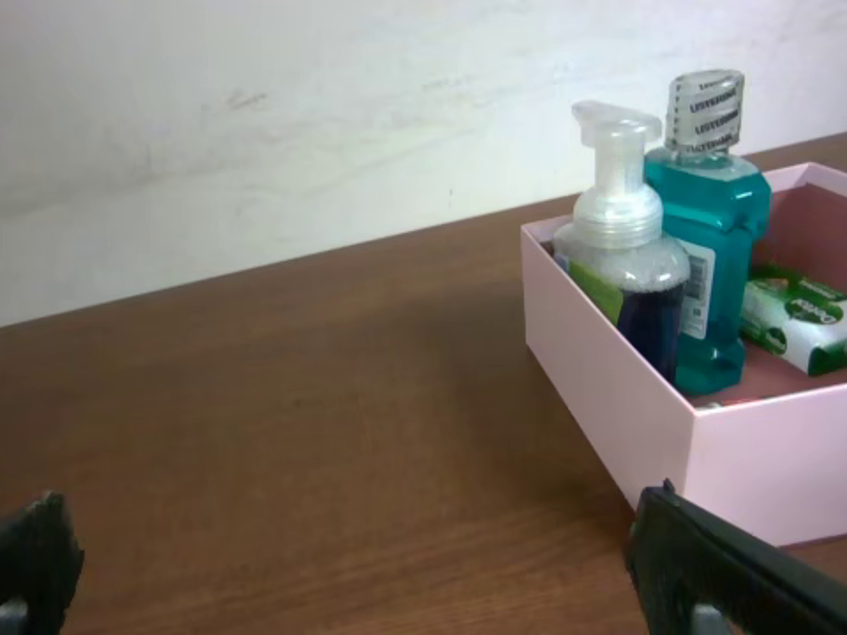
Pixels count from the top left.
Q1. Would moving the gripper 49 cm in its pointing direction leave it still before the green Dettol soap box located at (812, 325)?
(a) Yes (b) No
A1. b

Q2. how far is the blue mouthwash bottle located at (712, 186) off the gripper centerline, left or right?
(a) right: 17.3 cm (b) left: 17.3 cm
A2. a

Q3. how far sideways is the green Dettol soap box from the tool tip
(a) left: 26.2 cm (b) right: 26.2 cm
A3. b

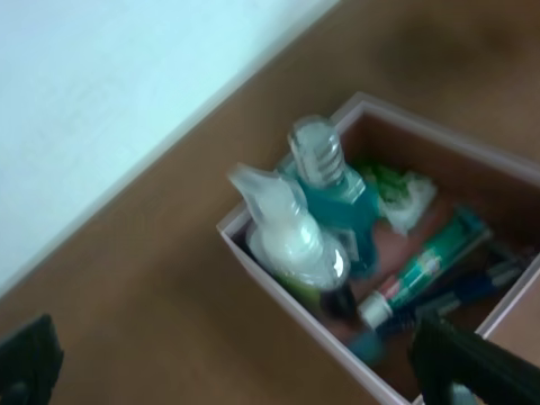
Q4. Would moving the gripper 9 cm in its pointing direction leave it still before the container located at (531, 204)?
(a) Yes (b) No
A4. a

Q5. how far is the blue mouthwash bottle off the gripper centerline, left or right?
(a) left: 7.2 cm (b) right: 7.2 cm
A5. b

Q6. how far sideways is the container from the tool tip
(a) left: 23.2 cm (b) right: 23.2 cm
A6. b

